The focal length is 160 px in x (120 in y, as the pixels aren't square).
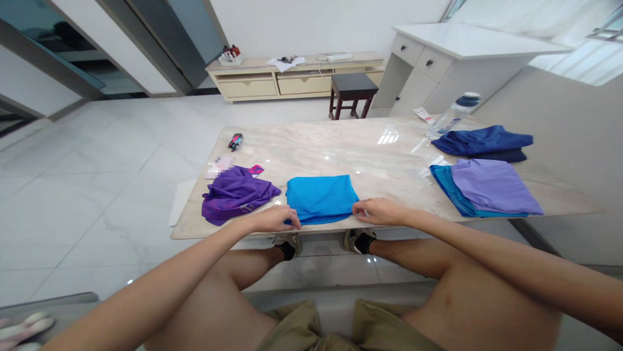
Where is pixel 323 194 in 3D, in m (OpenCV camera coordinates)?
(0.038, 0.082, 0.502)

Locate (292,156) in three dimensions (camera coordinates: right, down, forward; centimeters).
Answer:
(-8.4, -11.1, 67.7)

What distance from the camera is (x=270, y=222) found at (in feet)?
1.178

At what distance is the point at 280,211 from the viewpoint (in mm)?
403

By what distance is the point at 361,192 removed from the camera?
0.538 m

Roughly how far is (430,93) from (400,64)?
1.758ft

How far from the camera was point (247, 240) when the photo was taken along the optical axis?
0.866m

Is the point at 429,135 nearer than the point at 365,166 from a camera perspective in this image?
No

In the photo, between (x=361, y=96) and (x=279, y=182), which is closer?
(x=279, y=182)

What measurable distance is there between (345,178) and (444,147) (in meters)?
0.502

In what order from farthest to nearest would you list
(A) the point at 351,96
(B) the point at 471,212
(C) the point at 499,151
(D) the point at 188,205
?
1. (A) the point at 351,96
2. (C) the point at 499,151
3. (D) the point at 188,205
4. (B) the point at 471,212

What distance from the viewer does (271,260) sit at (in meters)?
0.516

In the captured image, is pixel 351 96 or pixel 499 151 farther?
pixel 351 96

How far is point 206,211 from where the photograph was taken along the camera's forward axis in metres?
0.487

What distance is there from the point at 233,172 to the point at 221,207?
194 mm

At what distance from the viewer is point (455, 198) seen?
50.3cm

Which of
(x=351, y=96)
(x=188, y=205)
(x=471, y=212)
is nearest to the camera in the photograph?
(x=471, y=212)

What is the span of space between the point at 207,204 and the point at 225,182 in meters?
0.106

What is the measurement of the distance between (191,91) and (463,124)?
3268 mm

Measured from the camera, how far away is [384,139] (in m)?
0.723

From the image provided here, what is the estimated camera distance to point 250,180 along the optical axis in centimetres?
54.8

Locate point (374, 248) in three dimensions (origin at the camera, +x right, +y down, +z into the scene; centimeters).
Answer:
(23.8, 36.9, 60.0)

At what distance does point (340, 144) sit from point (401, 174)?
30.3 centimetres
